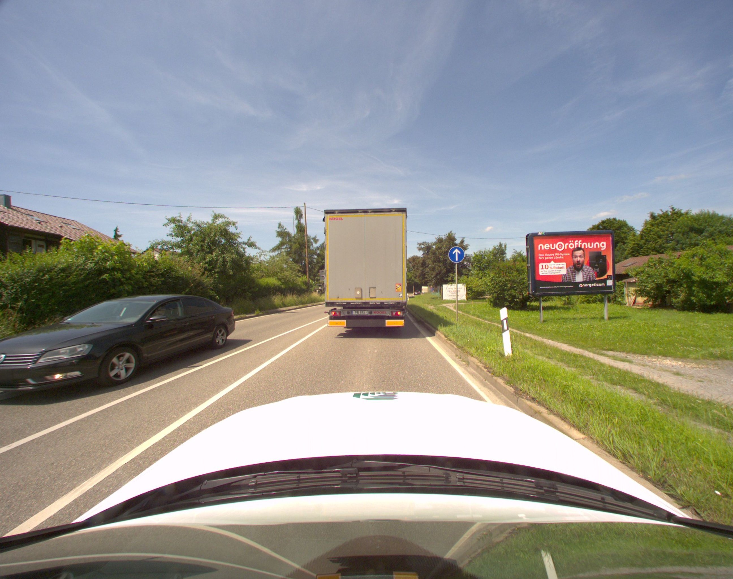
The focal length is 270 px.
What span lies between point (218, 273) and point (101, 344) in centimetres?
1228

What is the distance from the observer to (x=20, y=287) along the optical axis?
296 inches

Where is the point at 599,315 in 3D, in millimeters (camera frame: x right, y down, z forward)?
(11881, 1445, 14317)

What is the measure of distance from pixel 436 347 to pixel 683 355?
6.38 meters

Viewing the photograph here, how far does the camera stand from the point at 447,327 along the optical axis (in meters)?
8.67

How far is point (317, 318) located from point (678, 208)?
171 feet

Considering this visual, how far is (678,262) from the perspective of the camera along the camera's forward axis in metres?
13.8

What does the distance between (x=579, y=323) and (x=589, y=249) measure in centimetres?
343

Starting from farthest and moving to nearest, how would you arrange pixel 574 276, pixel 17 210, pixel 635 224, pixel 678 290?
pixel 635 224
pixel 17 210
pixel 678 290
pixel 574 276

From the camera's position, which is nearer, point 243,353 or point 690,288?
point 243,353

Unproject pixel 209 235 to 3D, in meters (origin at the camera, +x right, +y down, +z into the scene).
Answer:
(-9.56, -3.06, 16.20)

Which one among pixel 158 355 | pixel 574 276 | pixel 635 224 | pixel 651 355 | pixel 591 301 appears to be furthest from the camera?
pixel 635 224

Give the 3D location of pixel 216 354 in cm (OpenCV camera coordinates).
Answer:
(-372, 158, 658)

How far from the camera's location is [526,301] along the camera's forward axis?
18650mm

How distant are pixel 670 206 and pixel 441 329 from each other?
50.6 m

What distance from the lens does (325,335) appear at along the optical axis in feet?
29.5

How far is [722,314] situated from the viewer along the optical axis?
12.5 metres

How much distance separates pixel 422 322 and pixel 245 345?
23.7 ft

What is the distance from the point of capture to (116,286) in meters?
9.69

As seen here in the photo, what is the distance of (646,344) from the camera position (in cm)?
810

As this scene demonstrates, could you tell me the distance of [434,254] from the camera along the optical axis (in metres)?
35.7

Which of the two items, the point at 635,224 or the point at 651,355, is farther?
the point at 635,224

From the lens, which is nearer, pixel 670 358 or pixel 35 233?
pixel 670 358
